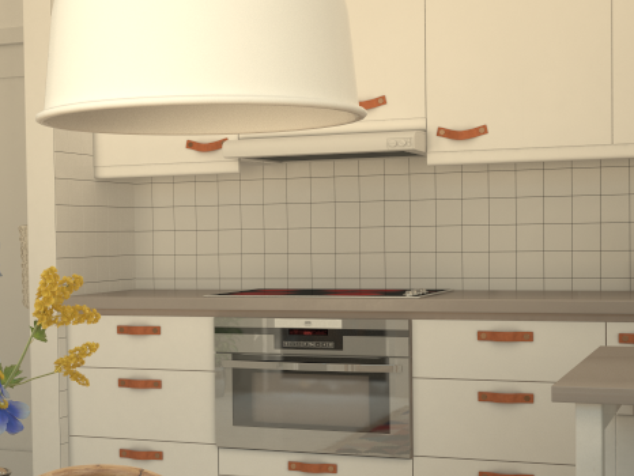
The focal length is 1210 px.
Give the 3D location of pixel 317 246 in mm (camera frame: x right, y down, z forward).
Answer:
(1, 34, 4602)

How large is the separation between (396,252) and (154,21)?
3.79 m

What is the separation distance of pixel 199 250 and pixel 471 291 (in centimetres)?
112

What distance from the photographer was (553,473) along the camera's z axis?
148 inches

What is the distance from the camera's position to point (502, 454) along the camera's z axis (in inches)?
150

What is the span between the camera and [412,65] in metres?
4.14

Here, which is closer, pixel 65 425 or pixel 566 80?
pixel 566 80

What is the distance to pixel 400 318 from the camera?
12.9 feet

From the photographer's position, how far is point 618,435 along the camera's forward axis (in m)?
2.54

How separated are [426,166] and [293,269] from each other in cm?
64

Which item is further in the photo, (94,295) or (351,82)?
(94,295)

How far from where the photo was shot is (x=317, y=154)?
4.12 metres

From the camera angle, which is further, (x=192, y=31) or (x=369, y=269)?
(x=369, y=269)

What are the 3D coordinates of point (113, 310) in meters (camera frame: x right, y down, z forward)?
(-0.73, 0.26, 4.27)

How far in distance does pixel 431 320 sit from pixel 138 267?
1460 millimetres

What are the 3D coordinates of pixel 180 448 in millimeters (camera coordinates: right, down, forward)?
(-479, 736, 4182)

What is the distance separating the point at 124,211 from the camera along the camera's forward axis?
15.6 feet

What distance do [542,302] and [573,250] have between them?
2.00ft

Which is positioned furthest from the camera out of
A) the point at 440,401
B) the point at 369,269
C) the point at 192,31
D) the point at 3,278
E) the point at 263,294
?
the point at 3,278

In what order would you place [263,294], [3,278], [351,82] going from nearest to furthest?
1. [351,82]
2. [263,294]
3. [3,278]

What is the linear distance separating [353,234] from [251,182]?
1.50 feet

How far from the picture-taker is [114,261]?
15.4ft

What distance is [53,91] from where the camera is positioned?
786 mm
